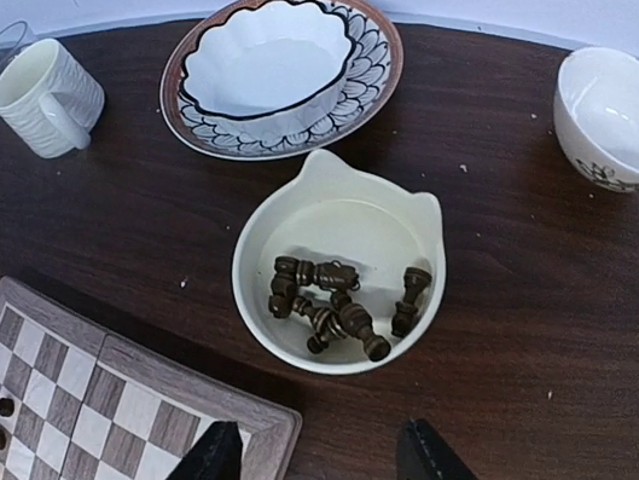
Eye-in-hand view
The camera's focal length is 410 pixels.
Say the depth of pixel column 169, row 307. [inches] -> 11.2in
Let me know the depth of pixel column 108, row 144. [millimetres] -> 356mm
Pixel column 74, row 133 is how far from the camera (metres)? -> 0.311m
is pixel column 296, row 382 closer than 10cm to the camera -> no
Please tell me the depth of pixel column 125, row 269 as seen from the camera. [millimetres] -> 302mm
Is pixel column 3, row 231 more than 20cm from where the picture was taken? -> yes
